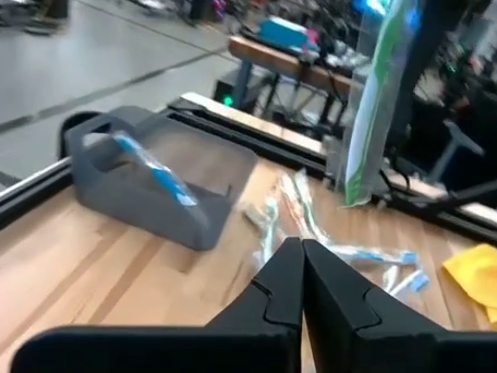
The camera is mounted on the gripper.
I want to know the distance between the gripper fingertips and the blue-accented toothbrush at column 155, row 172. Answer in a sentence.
Distance from the claw tips to the blue-accented toothbrush at column 155, row 172 is estimated at 15.0 inches.
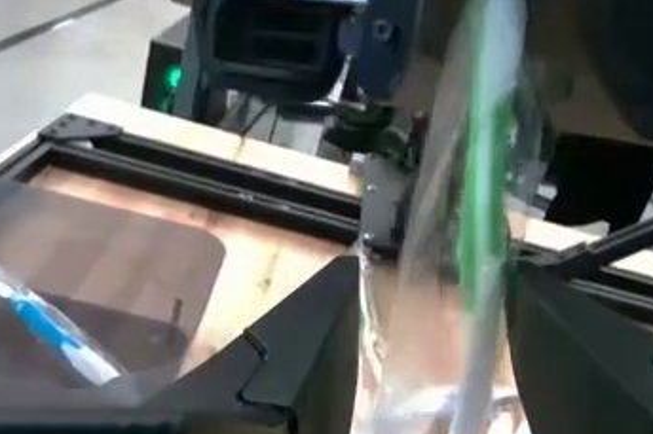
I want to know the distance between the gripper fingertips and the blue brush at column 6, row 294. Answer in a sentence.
Distance from the claw tips to the blue brush at column 6, row 294 is estimated at 14.3 inches.
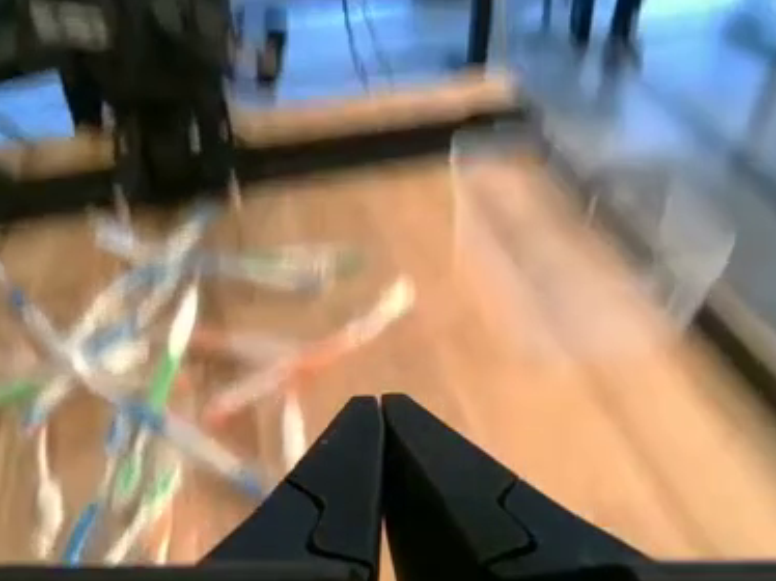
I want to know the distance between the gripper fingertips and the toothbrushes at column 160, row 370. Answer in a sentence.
Distance from the claw tips to the toothbrushes at column 160, row 370 is estimated at 15.0 inches.
